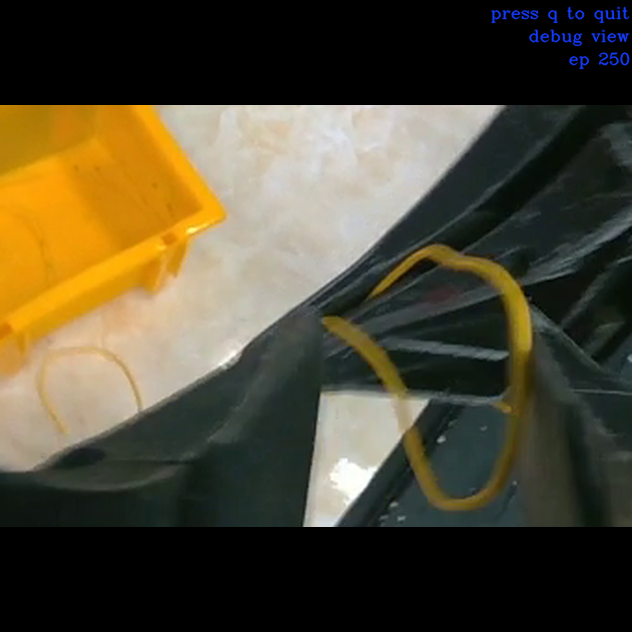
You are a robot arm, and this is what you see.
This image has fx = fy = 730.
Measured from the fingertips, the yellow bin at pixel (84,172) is 37 cm away.
